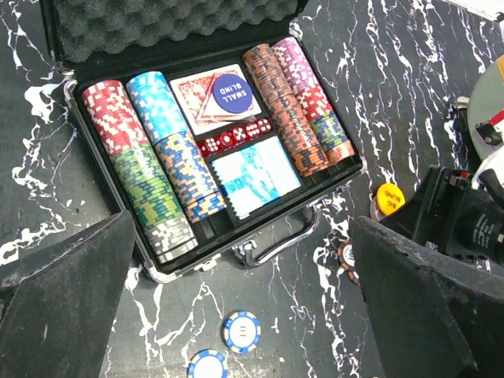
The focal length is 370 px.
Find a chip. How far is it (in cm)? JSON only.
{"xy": [240, 328], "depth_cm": 37.1}
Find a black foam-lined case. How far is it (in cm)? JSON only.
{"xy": [173, 21], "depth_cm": 36.5}
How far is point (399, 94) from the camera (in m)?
0.59
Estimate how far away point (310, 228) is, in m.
0.43
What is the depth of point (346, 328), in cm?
43.1
